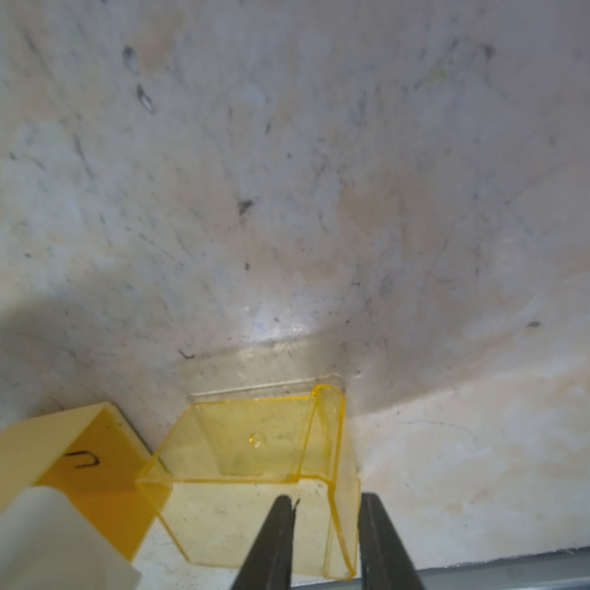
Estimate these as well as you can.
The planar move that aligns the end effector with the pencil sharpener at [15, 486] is 9.0 centimetres to the left and 0.3 centimetres up.
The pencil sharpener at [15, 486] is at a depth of 9.4 centimetres.
